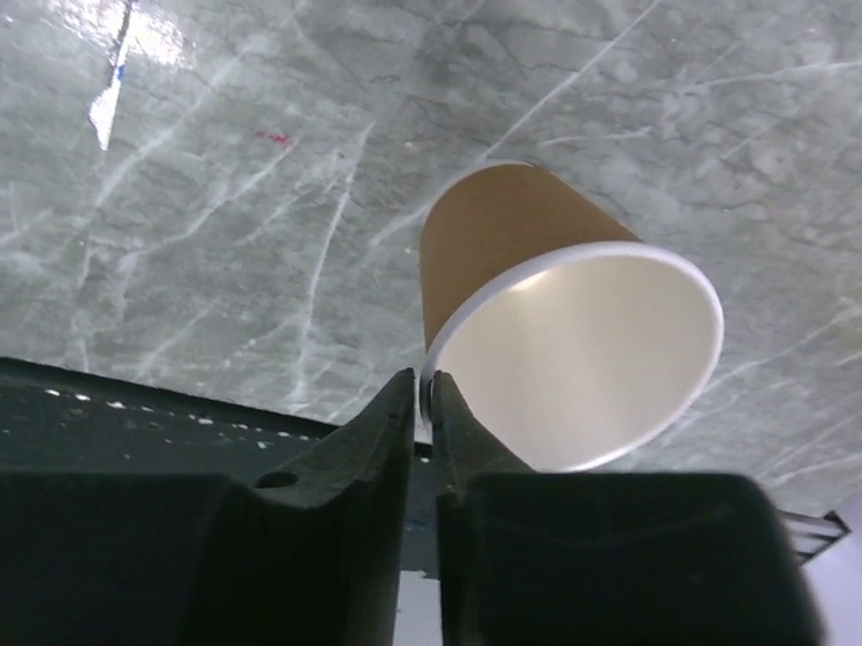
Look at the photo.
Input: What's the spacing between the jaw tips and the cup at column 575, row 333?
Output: The cup at column 575, row 333 is 7.1 centimetres away.
